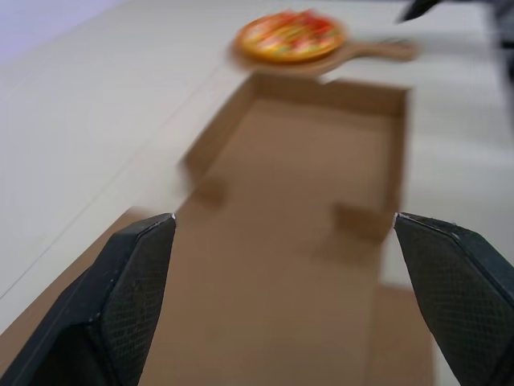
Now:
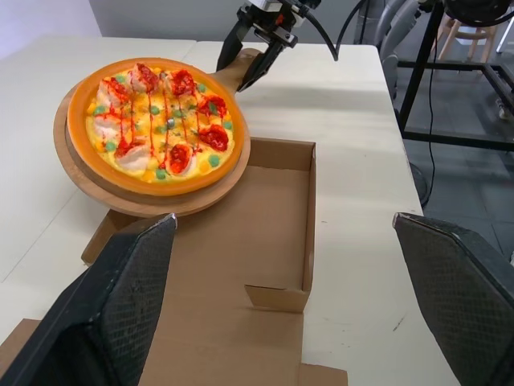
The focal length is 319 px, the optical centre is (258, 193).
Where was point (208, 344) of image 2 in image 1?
[289, 253]
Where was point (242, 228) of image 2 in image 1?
[326, 163]
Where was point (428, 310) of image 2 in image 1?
on the gripper
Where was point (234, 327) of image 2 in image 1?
[314, 244]
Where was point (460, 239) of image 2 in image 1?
on the gripper
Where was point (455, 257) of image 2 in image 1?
on the gripper
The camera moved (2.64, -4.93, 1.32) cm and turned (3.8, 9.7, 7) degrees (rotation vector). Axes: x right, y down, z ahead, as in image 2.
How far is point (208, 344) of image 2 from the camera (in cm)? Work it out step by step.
Match in image 1: (289, 253)
Lens distortion: small
With the camera's turn undone = (289, 253) rotated by (-3.8, -9.7, -7) degrees = (243, 274)
Shift in y = 274 - 344 = -70 px
Pixels from centre = 274 - 193 = 81 px
Depth = (focal length · move down - pixels from centre · move ahead) / shift = (319 · (-4.93) - 81 · 1.32) / (-70) = (-1572.67 - 106.92) / (-70) = -1679.59 / (-70) = 24.0 cm
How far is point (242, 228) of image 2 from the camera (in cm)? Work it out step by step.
Match in image 1: (326, 163)
Lens distortion: small
With the camera's turn undone = (326, 163) rotated by (-3.8, -9.7, -7) degrees = (268, 180)
Shift in y = 180 - 228 = -48 px
Pixels from centre = 180 - 193 = -13 px
Depth = (focal length · move down - pixels from centre · move ahead) / shift = (319 · (-4.93) - (-13) · 1.32) / (-48) = (-1572.67 - (-17.16)) / (-48) = -1555.51 / (-48) = 32.4 cm
